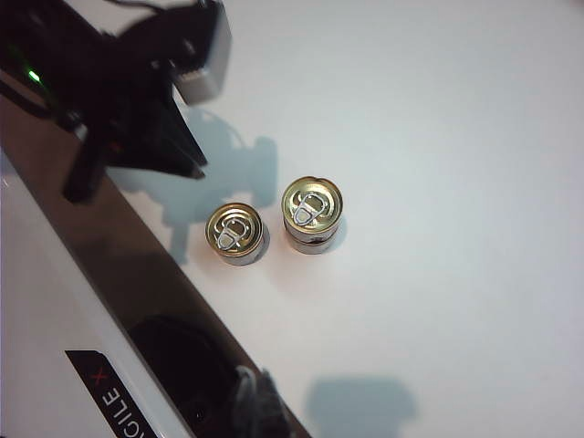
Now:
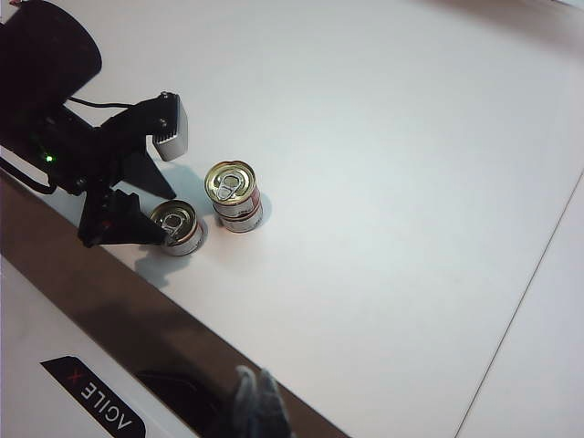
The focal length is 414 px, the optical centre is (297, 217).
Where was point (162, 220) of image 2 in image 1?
[224, 224]
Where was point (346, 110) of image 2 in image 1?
[458, 127]
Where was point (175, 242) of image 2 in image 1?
[233, 252]
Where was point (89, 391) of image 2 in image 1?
[111, 398]
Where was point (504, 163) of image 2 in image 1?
out of view
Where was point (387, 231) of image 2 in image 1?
[477, 294]
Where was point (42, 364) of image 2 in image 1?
[67, 353]
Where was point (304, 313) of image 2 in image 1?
[360, 370]
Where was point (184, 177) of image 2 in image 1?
[254, 168]
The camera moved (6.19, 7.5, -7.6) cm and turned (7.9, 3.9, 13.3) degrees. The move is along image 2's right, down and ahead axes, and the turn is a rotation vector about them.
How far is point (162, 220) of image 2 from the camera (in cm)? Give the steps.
Same point in image 1: (224, 224)
Lens distortion: small
Without the rotation = (224, 224) rotated by (-7.9, -3.9, -13.3) degrees = (204, 302)
Disparity in y = 302 - 220 = 82 px
Pixels from centre = 302 - 217 = 85 px
Depth = (focal length * move down - pixels from centre * move ahead) / disparity = (414 * 7.5 - 85 * (-7.6)) / 82 = (3105 - (-646)) / 82 = 3751 / 82 = 45.7 cm
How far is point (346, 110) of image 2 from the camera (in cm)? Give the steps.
Same point in image 1: (458, 127)
Lens distortion: small
Without the rotation = (458, 127) rotated by (-7.9, -3.9, -13.3) degrees = (406, 157)
Disparity in x = 406 - 346 = 60 px
Pixels from centre = 406 - 297 = 109 px
Depth = (focal length * move right - pixels from centre * move ahead) / disparity = (414 * 6.19 - 109 * (-7.6)) / 60 = (2562.66 - (-828.4)) / 60 = 3391.06 / 60 = 56.5 cm
